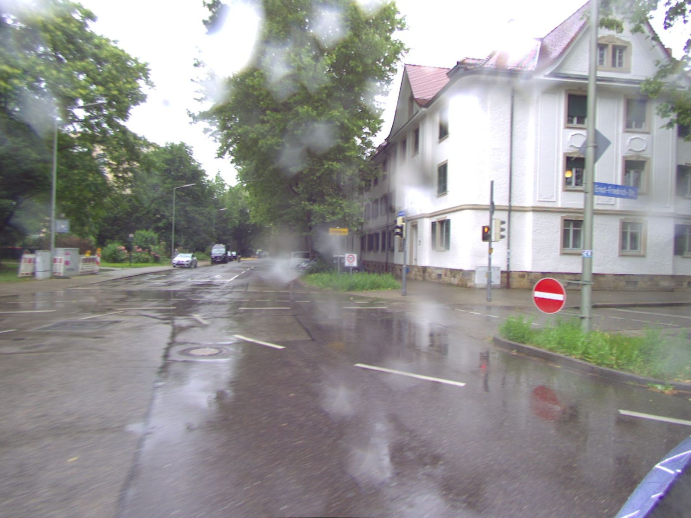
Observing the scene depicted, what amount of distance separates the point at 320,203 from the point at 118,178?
52.1 ft

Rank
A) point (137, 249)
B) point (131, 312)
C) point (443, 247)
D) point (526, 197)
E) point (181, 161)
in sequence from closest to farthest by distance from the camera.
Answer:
1. point (131, 312)
2. point (526, 197)
3. point (443, 247)
4. point (137, 249)
5. point (181, 161)

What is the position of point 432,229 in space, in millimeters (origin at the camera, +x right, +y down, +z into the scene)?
(5058, -1638, 25315)

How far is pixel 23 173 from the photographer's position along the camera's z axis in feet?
67.7

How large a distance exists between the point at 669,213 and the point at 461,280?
10.9 meters

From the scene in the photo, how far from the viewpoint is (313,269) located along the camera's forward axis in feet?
90.9

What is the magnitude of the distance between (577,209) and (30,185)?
89.9 feet

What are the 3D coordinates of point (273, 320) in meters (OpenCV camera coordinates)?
(-1.62, 1.34, 9.57)

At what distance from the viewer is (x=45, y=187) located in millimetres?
22283

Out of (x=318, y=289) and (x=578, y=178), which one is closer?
(x=318, y=289)

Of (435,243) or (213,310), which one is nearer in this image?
(213,310)

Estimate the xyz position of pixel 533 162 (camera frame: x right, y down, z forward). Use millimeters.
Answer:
(9023, -4452, 21087)

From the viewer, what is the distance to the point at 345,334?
2082cm

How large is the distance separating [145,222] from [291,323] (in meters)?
57.2

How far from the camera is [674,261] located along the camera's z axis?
22154 mm

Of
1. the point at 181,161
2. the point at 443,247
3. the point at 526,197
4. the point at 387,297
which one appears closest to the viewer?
the point at 387,297

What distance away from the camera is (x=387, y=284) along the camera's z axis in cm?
2035

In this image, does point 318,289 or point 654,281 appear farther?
point 654,281

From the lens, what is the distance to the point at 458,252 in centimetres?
2167

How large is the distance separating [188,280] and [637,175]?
23575mm

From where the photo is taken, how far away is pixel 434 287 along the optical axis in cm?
2029

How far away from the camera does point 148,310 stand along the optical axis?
35.9 ft

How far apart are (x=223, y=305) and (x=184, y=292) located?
4.71 meters
